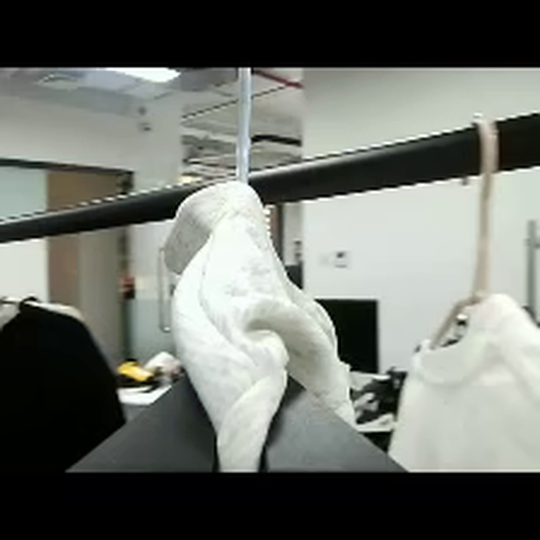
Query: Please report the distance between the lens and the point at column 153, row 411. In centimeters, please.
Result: 17.1 centimeters
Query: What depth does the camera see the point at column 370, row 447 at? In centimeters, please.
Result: 14.9 centimeters
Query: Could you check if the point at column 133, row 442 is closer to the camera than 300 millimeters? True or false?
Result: true
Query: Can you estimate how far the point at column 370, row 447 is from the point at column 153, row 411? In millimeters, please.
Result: 66 millimeters
